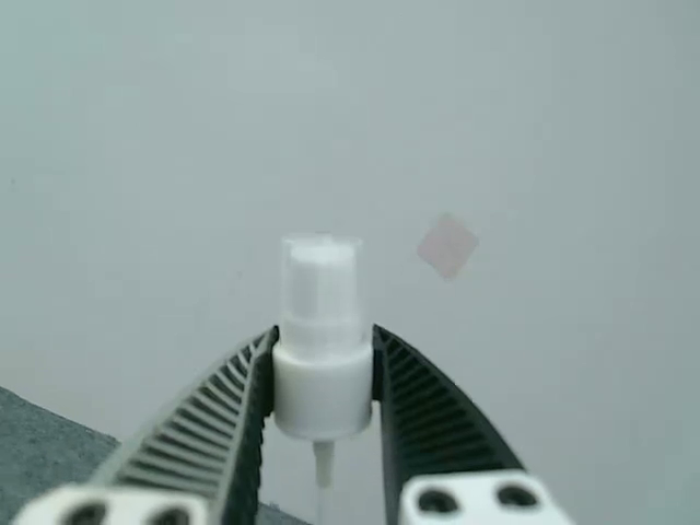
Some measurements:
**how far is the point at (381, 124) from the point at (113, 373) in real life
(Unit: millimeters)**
about 387 mm

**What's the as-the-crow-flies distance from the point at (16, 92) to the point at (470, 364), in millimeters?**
about 548 mm

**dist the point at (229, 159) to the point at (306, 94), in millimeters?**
about 103 mm

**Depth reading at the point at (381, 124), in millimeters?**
about 523 mm

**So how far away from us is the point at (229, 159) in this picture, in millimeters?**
about 499 mm

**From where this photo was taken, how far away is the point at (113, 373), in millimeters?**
about 520 mm

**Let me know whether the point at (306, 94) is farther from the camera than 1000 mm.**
no

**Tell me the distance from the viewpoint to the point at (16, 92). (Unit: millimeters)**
about 458 mm

